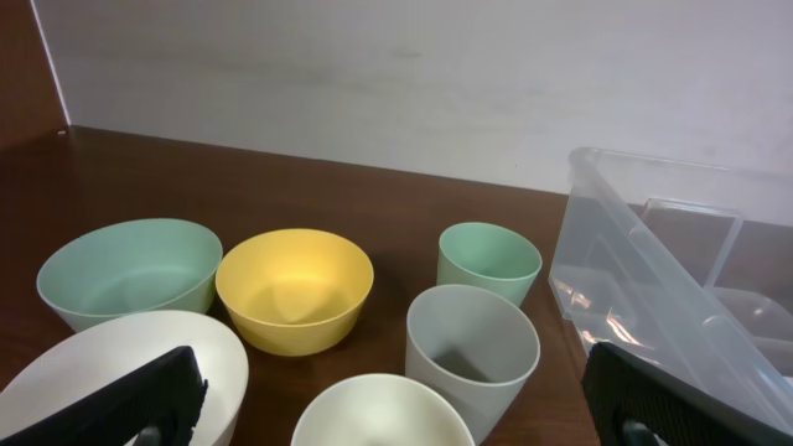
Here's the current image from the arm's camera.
How far should I advance the hand so its fingertips are level with the container near <670, 279>? Answer: Moving straight along its axis, the tool tip reaches the level of the container near <670, 279> after 10.6 centimetres.
Is the bowl near <295, 274> leftwards compared to the claw? Answer yes or no. Answer: Yes.
left or right for the container near <670, 279> Answer: With the gripper as reference, the container near <670, 279> sits to the right.
I want to know how far the bowl near <295, 274> is from the camera. Answer: The z-distance from the camera to the bowl near <295, 274> is 36.9 centimetres.
